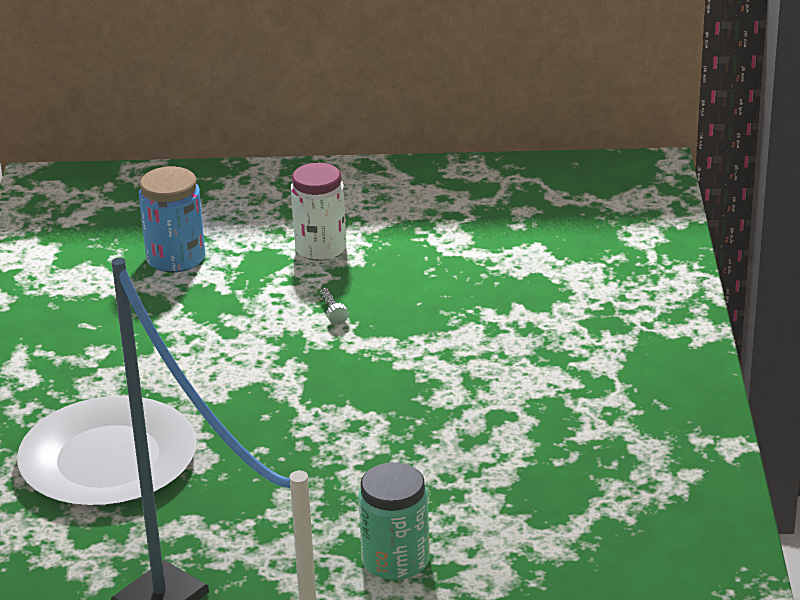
what depth is the jar at (318, 211) at
[m] A rough figure will do.
about 2.9 metres
Say the depth of the bolt at (334, 309). [m] A rough figure will do.
about 2.8 metres
Of the point at (160, 479) and the point at (288, 207), which lies nearer to the camera?
the point at (160, 479)
Between the jar at (318, 211) and the point at (184, 190), how far is it? [m] A rough figure will do.
about 0.2 metres
For this image, determine the depth of the plate at (103, 450). [m] A rough figure will do.
about 2.5 metres
How far is the point at (231, 195) from me, looking through this camera? [m] A rough figure will do.
about 3.1 metres
How far off is the plate at (103, 450) from the bolt at (334, 309)? [m] A rough figure will do.
about 0.4 metres
